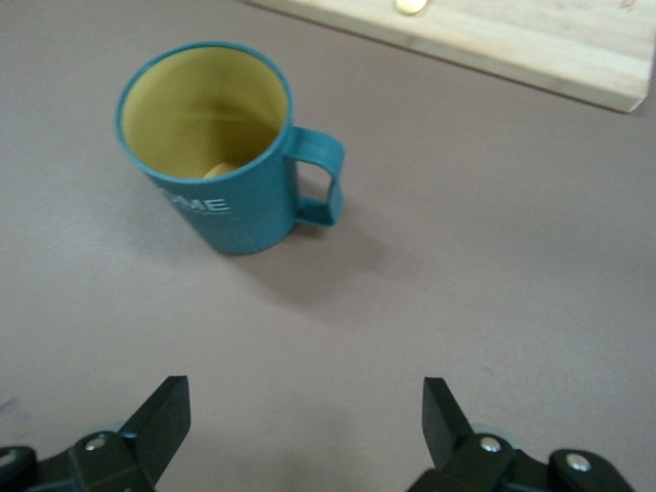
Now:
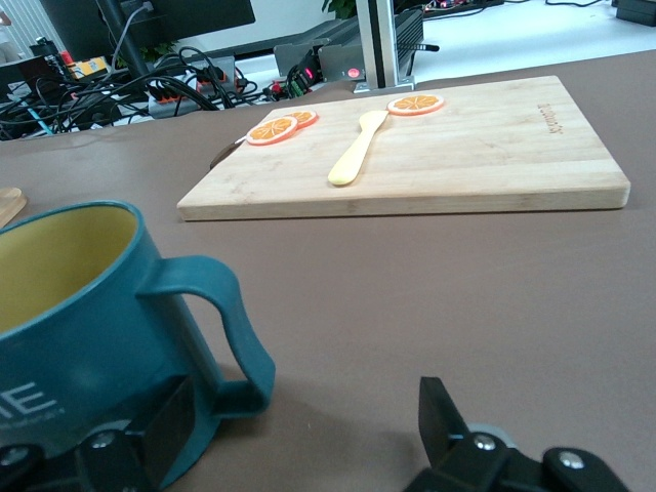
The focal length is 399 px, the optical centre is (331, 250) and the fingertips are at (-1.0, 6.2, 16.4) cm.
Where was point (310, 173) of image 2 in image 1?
out of view
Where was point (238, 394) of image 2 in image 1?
[314, 209]
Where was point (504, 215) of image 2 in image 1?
[534, 91]
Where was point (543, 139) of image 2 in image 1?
[609, 14]
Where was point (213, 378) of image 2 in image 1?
[298, 195]
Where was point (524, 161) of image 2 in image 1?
[578, 38]
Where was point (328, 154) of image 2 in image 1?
out of view
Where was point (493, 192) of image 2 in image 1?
[536, 68]
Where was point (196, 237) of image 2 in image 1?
[256, 27]
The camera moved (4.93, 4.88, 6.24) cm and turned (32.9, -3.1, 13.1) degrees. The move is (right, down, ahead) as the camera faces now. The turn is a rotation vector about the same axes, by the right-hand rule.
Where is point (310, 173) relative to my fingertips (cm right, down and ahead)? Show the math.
Same point in image 1: out of view, so can't triangulate
Estimated depth ≈ 33.5 cm
Right of the camera = (x − centre x) × depth / focal length = (310 − 331) × 33.5 / 399 = -1.8 cm
Down from the camera = (y − centre y) × depth / focal length = (173 − 250) × 33.5 / 399 = -6.5 cm
Offset = (right, down, depth) − fingertips = (-1.8, -6.5, 33.5) − (-1.0, 6.2, 16.4) = (-0.8, -12.7, 17.1) cm
Is that point where the fingertips would close? no
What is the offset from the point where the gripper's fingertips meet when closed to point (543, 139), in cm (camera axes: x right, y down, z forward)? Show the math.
Same point in image 1: (609, 14)
Lens distortion: small
With the camera's turn undone = (609, 14) rotated by (-32.9, 3.1, -13.1) degrees = (561, 213)
Disparity in y = 213 − 139 = 74 px
Pixels from centre = 213 − 250 = -37 px
Depth = (focal length × move down − pixels from centre × move ahead) / disparity = (399 × 4.88 − (-37) × 6.24) / 74 = (1947.12 − (-230.88)) / 74 = 2178 / 74 = 29.4 cm
Right of the camera ≈ 15.8 cm
Down from the camera ≈ -8.3 cm
Offset = (right, down, depth) − fingertips = (15.8, -8.3, 29.4) − (-1.0, 6.2, 16.4) = (16.8, -14.5, 13.0) cm
Is that point where the fingertips would close? no
